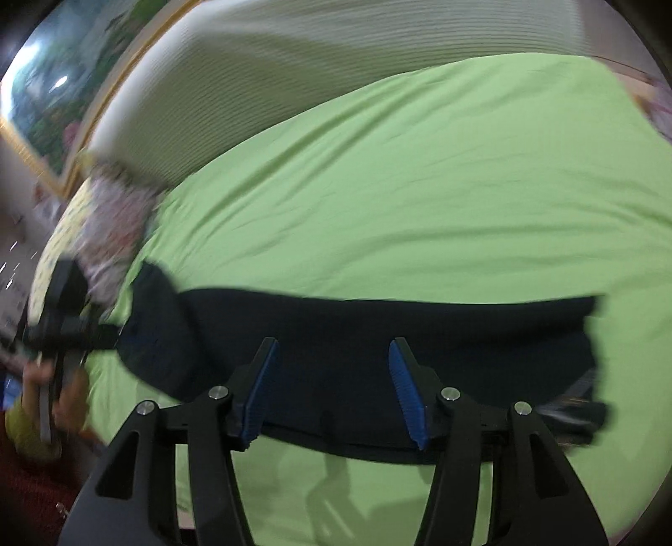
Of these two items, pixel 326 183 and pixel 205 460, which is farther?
pixel 326 183

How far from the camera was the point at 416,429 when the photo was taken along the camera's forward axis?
0.07m

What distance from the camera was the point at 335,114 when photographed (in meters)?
0.36

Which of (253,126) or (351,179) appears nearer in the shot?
(351,179)

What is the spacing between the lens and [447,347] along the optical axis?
0.16 metres

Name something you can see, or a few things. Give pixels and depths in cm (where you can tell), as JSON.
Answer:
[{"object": "light green sheet", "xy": [399, 189], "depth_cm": 24.3}, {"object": "ribbed white headboard", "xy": [273, 55]}]

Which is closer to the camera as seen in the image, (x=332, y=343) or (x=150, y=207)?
(x=332, y=343)

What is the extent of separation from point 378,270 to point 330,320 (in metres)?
0.06

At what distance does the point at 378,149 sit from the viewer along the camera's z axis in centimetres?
28.9

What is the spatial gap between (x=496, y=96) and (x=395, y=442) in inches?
16.76

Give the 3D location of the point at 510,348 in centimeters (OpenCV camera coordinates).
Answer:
(12.0, 4.7, 14.0)

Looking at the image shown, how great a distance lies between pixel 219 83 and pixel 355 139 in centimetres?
35.4

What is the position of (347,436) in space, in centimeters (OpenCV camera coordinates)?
(1.0, 11.4, 16.1)

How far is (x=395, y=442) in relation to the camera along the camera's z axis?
0.479 feet

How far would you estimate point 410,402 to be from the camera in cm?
8.2

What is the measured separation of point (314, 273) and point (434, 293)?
113 millimetres

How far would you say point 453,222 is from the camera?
0.657 feet

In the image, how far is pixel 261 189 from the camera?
38.0 cm
